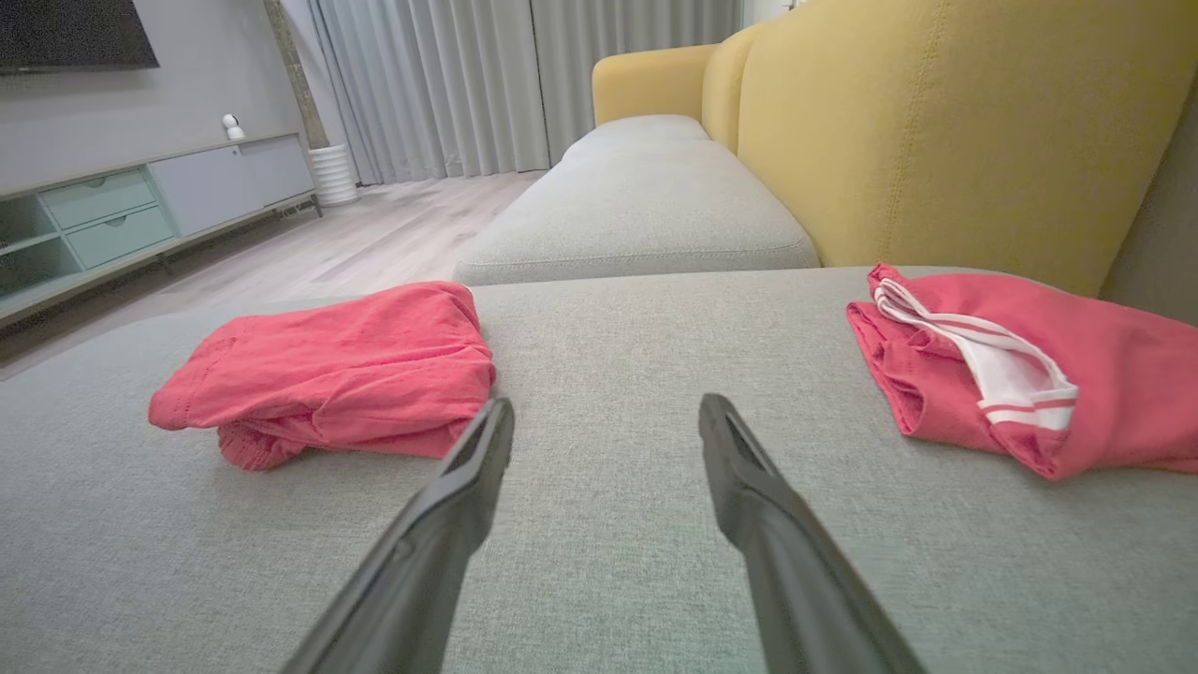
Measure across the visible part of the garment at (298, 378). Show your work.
Real size ≈ 17.5 cm
Opposite edges: (160, 388), (493, 365)
Size in the image = √((493 - 160)² + (388 - 365)²) = 334 px
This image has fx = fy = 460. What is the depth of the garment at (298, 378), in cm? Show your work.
Depth = focal length × real size / size in the image = 460 × 17.5 / 334 = 24.1 cm
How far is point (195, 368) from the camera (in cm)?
24.6
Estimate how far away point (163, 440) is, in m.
0.291
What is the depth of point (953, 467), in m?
0.216
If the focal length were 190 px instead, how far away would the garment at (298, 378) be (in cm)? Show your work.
Depth = focal length × real size / size in the image = 190 × 17.5 / 334 = 10.0 cm
